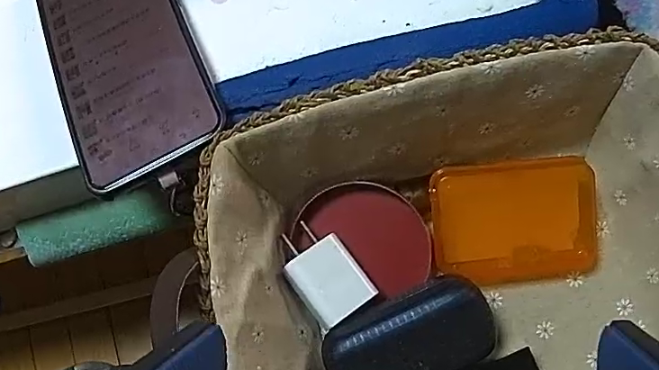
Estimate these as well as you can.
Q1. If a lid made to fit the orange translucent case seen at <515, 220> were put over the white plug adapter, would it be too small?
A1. no

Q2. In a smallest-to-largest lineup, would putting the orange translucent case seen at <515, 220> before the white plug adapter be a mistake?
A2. yes

